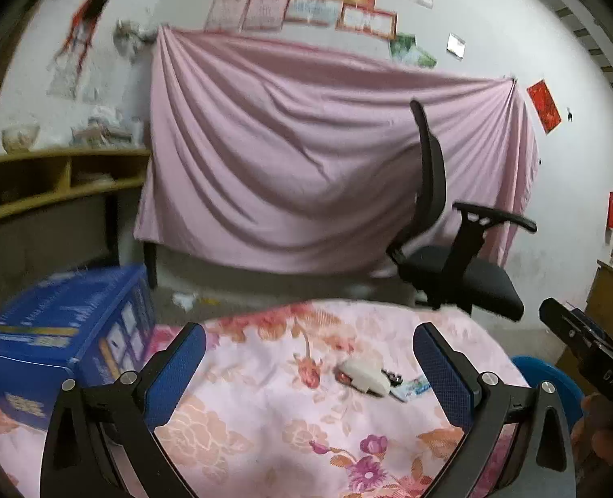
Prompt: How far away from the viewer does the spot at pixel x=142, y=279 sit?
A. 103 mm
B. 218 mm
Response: B

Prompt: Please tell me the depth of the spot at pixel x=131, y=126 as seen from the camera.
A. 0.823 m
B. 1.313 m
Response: A

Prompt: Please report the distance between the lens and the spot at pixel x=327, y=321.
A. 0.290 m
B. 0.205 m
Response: A

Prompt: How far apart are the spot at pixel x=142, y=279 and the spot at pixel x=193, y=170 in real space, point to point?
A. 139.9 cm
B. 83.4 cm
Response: B

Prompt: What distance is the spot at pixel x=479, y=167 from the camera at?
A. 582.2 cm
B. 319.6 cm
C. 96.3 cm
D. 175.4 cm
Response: C

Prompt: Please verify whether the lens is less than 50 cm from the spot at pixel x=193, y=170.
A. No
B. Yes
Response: A

